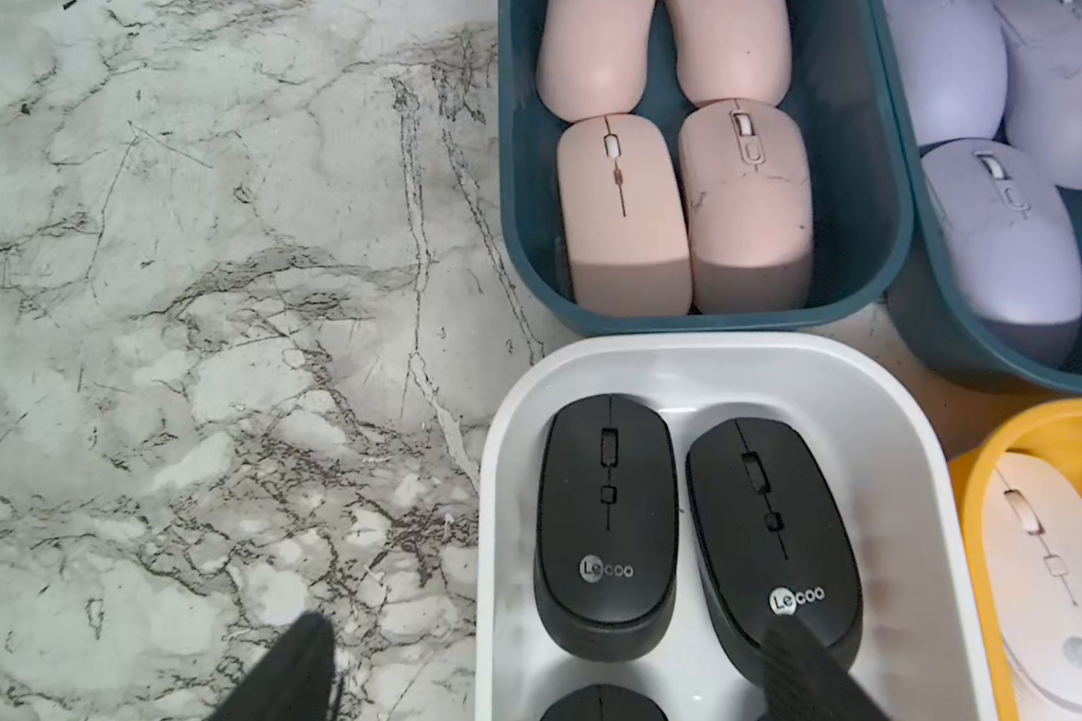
[request] To slide the white mouse at (1080,646) until it touches the black mouse at (604,555), which way, right or left, must the white mouse at (1080,646) be pushed as seen in the image?
A) left
B) right
[reply] A)
[request] If you faced the camera, which of your ears, right or left, would be farther from the white mouse at (1080,646)?
A) left
B) right
[reply] B)
